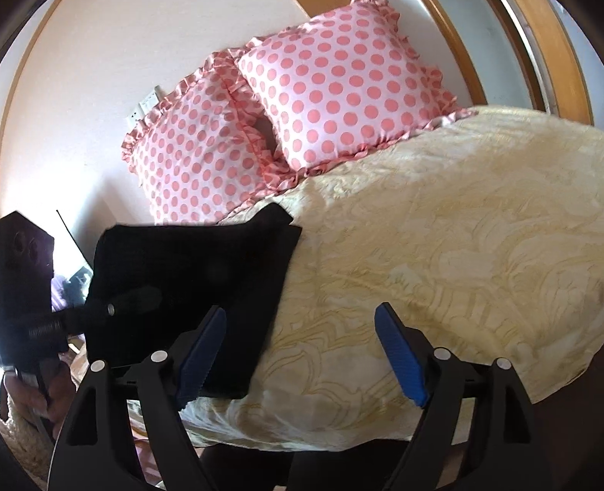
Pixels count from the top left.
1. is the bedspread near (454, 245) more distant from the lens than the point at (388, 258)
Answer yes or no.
No
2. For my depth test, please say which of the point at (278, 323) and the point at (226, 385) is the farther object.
point at (278, 323)
